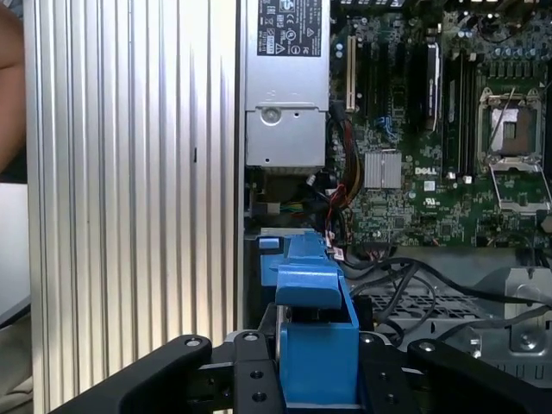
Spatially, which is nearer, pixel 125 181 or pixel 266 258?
pixel 266 258

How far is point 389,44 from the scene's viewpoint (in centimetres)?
40.1

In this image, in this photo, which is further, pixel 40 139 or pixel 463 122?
pixel 40 139

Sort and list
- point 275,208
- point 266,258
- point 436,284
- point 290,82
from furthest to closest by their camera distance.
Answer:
point 436,284, point 275,208, point 290,82, point 266,258

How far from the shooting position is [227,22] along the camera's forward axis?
427 millimetres

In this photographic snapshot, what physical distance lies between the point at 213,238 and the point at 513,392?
0.375 meters

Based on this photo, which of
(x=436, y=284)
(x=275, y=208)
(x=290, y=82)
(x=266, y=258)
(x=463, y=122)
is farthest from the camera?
(x=436, y=284)

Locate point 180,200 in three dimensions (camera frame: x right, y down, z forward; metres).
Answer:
(-0.120, -0.014, 0.433)

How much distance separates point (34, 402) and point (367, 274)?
1.528ft

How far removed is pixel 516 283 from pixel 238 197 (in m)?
0.287

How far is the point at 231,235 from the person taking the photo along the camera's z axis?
43.5 cm

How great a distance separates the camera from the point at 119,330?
1.435 ft

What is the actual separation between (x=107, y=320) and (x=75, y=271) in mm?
75

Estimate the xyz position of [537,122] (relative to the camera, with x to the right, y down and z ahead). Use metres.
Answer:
(0.315, -0.107, 0.405)

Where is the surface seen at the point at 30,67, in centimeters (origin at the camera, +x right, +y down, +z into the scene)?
(-31.1, -18.3, 42.9)

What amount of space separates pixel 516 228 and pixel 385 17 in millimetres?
299

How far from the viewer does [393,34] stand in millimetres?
401

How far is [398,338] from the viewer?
1.103 ft

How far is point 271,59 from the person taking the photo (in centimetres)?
26.3

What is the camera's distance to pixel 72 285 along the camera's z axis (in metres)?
0.436

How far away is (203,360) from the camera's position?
109 mm

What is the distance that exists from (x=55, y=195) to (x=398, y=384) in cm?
46.9

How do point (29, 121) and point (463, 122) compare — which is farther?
point (29, 121)
